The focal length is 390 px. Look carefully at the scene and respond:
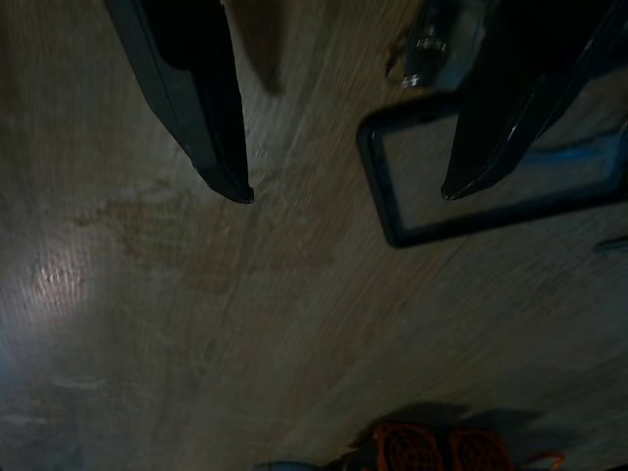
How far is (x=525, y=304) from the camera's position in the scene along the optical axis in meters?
0.222

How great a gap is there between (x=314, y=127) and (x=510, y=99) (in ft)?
0.248

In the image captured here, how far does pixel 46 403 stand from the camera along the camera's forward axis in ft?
0.971

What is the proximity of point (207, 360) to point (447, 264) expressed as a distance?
0.163 m

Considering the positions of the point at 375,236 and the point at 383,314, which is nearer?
the point at 375,236

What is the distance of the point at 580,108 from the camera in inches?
5.49

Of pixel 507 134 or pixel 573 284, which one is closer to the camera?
pixel 507 134

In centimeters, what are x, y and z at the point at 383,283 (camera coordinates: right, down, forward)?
(3.5, 2.1, 20.2)

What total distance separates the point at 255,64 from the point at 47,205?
106 mm

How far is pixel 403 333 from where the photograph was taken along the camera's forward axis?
237 millimetres

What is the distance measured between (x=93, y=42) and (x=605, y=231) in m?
0.221

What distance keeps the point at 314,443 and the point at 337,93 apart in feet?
1.145

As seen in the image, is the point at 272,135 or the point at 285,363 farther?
the point at 285,363

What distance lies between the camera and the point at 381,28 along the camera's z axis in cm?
11.7

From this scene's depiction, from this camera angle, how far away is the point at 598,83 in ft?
0.438

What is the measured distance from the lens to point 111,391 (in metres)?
0.284

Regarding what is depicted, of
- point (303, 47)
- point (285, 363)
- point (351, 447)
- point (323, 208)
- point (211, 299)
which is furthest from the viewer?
point (351, 447)

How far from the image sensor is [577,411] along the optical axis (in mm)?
341

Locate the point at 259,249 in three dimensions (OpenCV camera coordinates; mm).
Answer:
(-26, 3, 182)

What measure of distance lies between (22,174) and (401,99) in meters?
0.144

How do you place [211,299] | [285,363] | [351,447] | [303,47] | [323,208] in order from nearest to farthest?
[303,47]
[323,208]
[211,299]
[285,363]
[351,447]

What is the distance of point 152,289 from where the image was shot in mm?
199

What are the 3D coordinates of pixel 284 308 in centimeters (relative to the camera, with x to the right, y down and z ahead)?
(-1.7, 3.6, 21.5)
